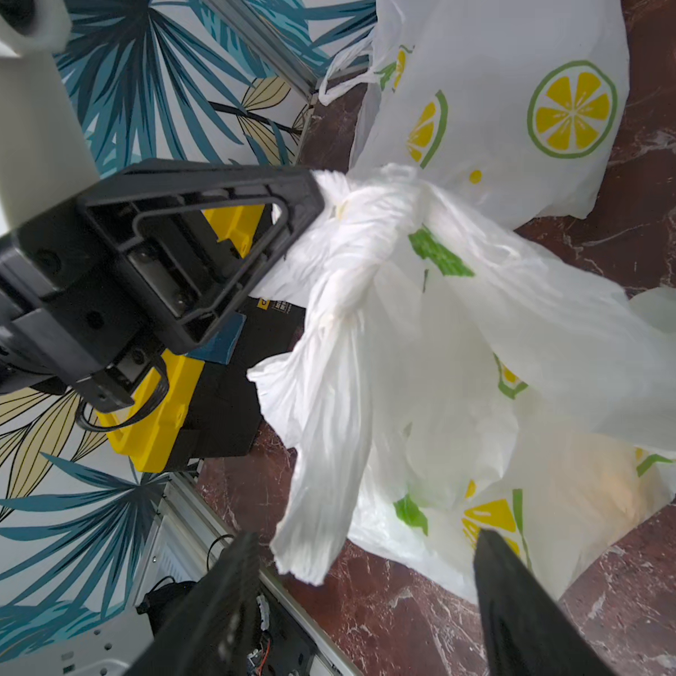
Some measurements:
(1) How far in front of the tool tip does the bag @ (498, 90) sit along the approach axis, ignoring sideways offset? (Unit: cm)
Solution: 31.0 centimetres
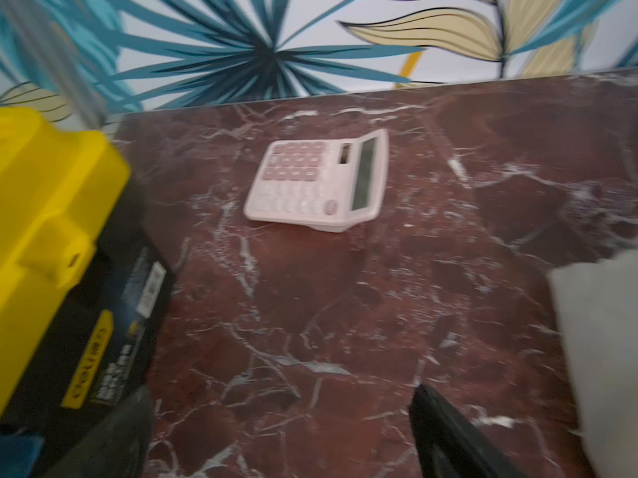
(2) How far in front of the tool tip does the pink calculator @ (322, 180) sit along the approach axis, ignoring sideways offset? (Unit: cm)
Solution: 24.8 centimetres
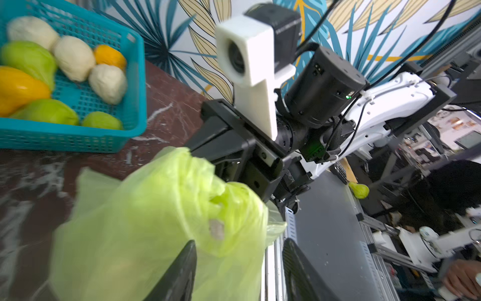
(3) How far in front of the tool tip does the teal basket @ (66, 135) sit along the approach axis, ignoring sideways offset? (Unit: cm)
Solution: 16.5 centimetres
